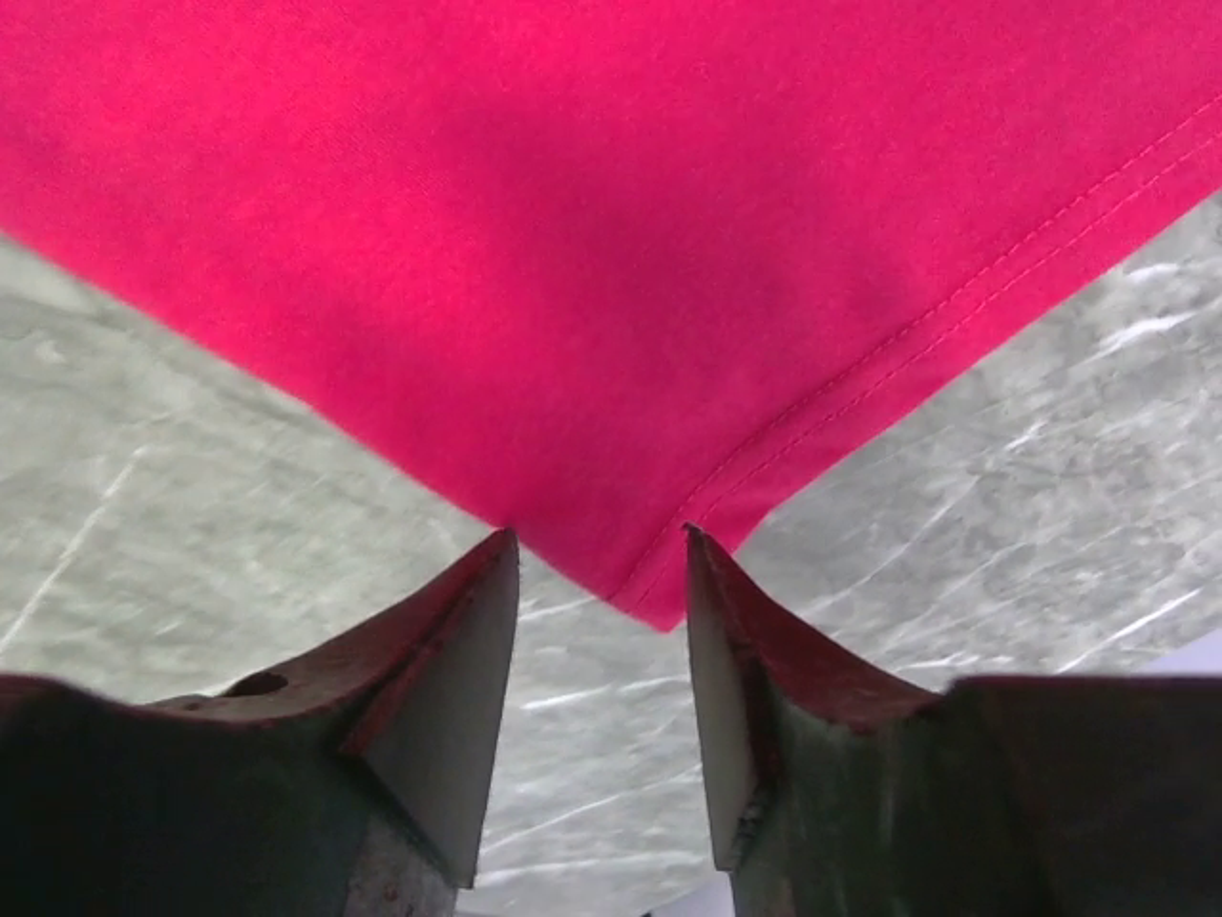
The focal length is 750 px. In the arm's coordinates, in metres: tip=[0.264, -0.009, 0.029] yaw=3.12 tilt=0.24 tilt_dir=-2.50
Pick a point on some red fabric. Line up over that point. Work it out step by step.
Red fabric: pixel (613, 262)
Going straight down, the gripper lands at: (587, 490)
Offset right in the image ≈ 0.007 m
Offset up in the image ≈ 0.051 m
Image right, in the arm's axes = (cos(yaw), sin(yaw)) = (cos(3.12), sin(3.12)) = (-1.000, 0.022)
Image up, in the arm's axes = (-sin(yaw), cos(yaw)) = (-0.022, -1.000)
Move = offset right × image right + offset up × image up = 0.007 × (-1.000, 0.022) + 0.051 × (-0.022, -1.000) = (-0.008, -0.051) m
New position = tip + move = (0.264, -0.009) + (-0.008, -0.051) = (0.256, -0.060) m
Distance to move = √((-0.008)² + (-0.051)²) = 0.052 m
Lined up before the move (within 0.02 m)? 0.052 ≥ 0.02, so no
